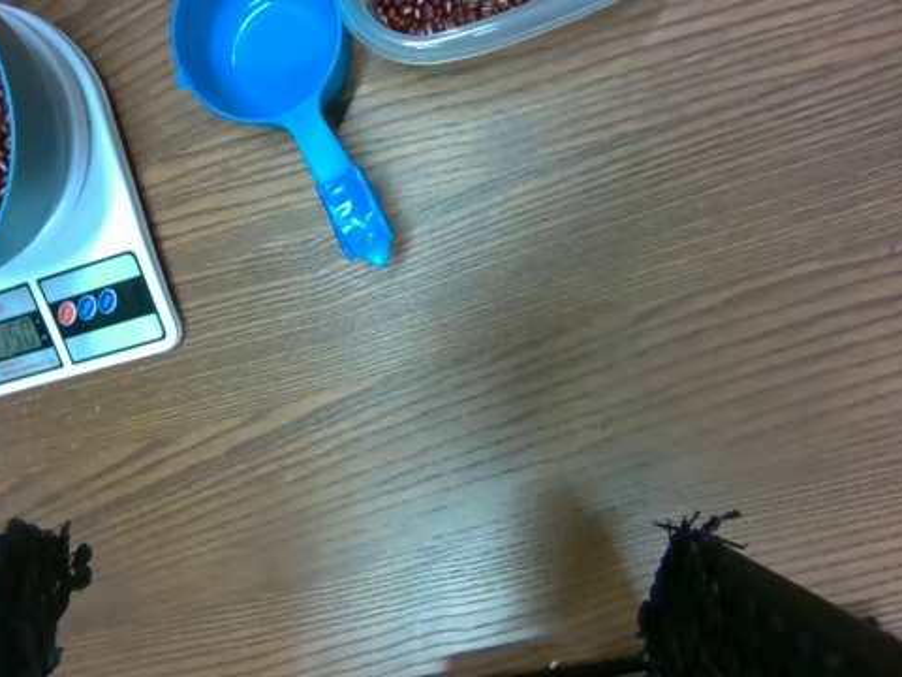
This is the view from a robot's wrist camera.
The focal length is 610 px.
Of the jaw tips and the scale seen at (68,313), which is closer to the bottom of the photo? the jaw tips
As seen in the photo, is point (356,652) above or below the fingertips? below
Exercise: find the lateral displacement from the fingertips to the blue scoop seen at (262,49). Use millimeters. left 61
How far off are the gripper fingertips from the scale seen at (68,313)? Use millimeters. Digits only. 329
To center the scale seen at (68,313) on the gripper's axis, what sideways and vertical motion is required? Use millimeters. left 182, then down 68
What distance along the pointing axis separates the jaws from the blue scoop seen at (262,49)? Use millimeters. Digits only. 302
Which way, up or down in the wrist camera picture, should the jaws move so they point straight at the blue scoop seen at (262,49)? up
